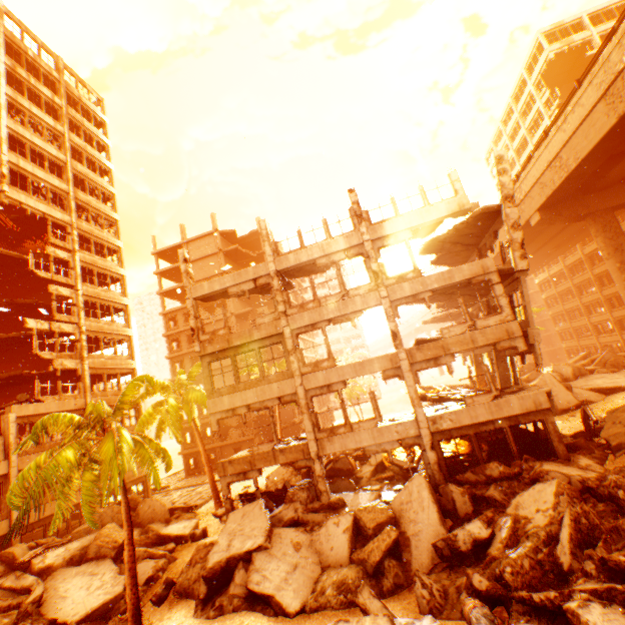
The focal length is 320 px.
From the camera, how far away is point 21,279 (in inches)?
1098

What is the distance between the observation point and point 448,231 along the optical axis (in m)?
17.6

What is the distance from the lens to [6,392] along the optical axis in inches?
1070

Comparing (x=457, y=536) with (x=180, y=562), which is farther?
(x=180, y=562)

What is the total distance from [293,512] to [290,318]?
874 centimetres

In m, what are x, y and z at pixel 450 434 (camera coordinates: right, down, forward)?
(5.89, 5.20, 13.61)

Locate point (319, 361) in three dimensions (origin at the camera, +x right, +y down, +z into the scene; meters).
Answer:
(0.33, 2.36, 15.51)

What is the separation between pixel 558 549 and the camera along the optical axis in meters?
7.73

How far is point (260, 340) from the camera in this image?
53.8 feet

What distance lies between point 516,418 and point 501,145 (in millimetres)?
60381

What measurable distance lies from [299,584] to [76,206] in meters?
34.0

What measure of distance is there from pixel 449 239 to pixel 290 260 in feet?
30.0

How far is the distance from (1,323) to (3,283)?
135 inches

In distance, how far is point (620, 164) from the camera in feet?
70.5

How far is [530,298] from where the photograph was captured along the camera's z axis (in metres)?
70.2

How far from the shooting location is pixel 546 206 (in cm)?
2558

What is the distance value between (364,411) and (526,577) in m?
66.5

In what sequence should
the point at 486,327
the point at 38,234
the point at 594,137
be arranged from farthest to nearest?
the point at 38,234, the point at 594,137, the point at 486,327

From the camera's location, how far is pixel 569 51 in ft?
134

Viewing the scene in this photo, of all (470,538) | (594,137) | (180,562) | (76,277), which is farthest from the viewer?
(76,277)

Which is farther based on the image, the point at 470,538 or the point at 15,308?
the point at 15,308

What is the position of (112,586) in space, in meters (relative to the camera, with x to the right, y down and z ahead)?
(-8.47, 11.63, 13.60)

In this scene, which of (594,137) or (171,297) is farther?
(171,297)
